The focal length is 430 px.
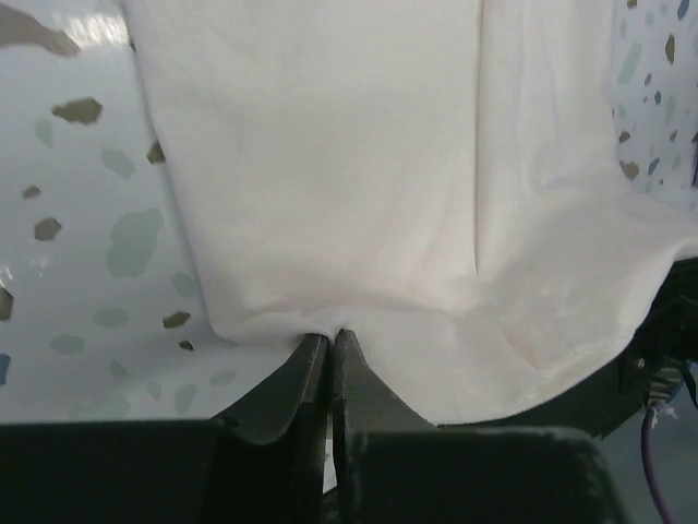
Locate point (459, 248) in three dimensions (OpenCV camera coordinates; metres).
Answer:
(0.054, -0.009, 0.222)

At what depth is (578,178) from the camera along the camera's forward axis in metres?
0.252

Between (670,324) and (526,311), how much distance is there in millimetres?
254

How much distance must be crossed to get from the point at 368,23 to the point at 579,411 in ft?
1.100

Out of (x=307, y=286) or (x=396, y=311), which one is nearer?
(x=307, y=286)

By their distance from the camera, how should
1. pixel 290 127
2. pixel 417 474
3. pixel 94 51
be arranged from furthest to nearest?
pixel 290 127 > pixel 94 51 > pixel 417 474

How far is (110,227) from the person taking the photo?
14.7 cm

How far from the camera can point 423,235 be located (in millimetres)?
210

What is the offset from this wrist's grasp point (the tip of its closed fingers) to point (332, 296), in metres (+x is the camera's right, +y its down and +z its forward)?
(-0.003, -0.011, 0.042)

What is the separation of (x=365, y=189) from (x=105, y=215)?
0.102 meters

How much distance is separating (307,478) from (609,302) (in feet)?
0.604

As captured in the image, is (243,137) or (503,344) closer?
(243,137)

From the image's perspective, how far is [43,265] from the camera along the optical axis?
139 mm

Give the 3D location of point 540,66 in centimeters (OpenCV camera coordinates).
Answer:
(9.7, -10.5, 22.2)

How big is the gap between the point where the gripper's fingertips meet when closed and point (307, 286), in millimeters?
40

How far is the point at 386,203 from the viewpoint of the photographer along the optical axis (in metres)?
0.195

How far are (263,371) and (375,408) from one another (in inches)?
4.93

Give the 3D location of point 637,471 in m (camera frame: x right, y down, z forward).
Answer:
(0.305, 0.222, 0.455)

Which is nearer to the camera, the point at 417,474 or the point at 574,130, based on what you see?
the point at 417,474

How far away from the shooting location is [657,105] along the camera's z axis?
0.975 ft

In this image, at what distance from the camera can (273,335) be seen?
7.16 inches

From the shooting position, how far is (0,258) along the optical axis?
5.25 inches

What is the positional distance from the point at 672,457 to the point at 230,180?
567 millimetres

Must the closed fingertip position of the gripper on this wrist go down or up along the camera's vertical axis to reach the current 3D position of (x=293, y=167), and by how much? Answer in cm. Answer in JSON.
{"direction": "up", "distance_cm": 6.3}

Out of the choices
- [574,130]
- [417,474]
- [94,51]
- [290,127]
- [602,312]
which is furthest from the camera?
[574,130]

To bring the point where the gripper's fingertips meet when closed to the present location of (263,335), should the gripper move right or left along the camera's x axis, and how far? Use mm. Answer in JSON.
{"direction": "left", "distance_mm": 31}

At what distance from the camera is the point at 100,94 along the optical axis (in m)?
0.135
